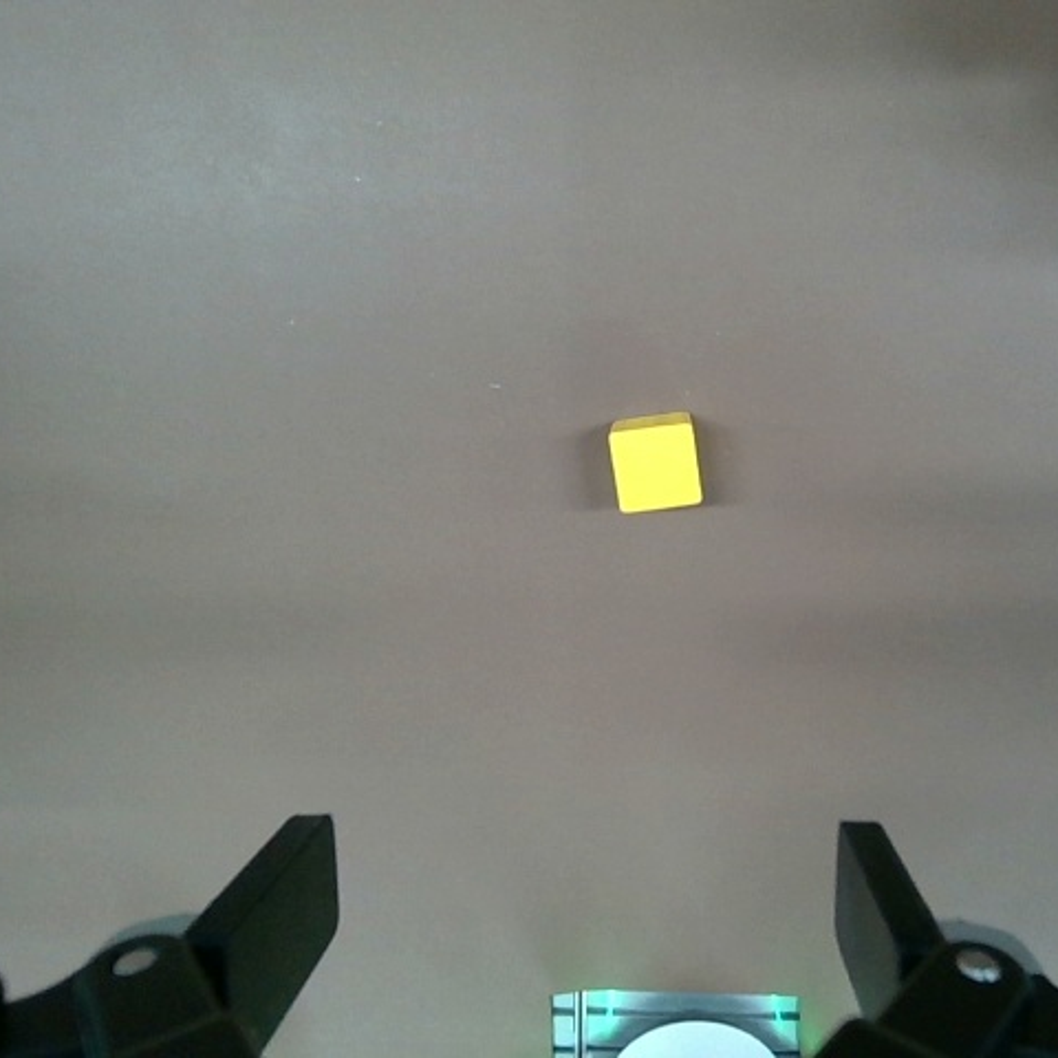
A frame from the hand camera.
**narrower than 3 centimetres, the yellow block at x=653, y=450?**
No.

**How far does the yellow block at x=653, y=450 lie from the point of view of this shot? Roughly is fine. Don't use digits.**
Fifty centimetres.

